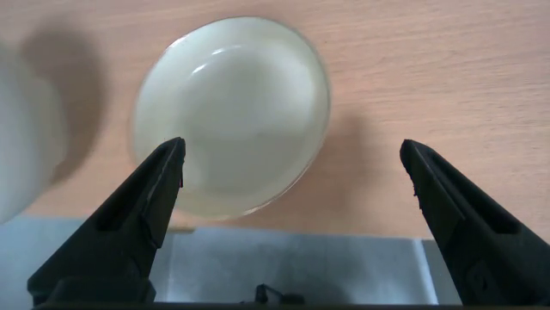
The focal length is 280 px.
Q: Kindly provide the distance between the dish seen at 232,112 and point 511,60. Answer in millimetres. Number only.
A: 188
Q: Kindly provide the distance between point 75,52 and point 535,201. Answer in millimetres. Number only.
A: 392
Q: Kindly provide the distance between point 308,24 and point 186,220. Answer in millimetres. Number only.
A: 178
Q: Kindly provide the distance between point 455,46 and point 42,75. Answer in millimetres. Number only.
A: 373
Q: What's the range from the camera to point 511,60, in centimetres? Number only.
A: 17.8
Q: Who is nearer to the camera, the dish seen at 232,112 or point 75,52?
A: dish seen at 232,112
